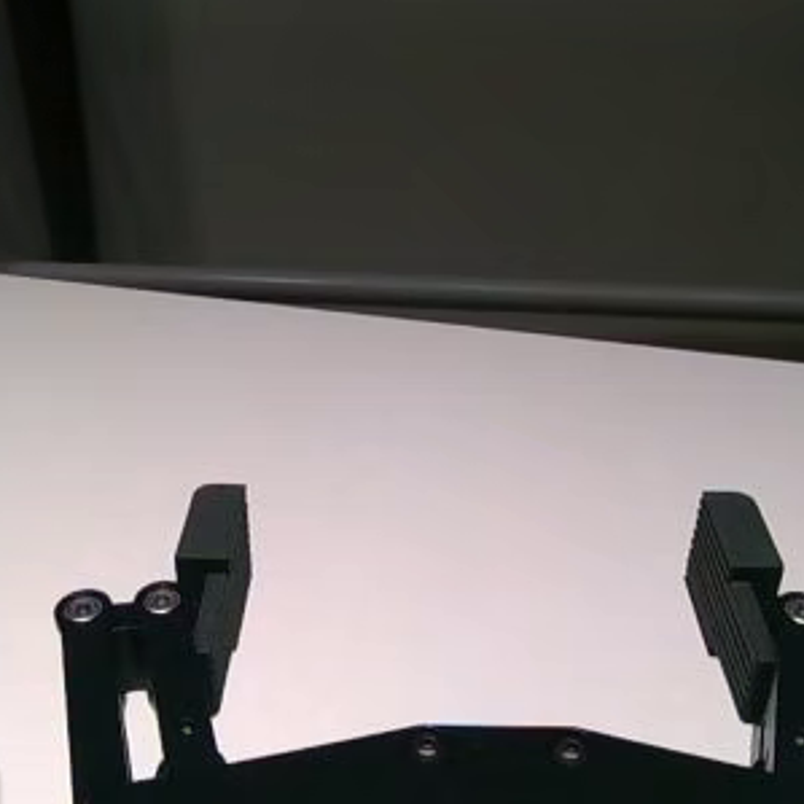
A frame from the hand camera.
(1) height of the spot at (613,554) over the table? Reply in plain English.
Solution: Its height is 0 mm.
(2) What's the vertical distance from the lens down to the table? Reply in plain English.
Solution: The camera is at 219 mm.
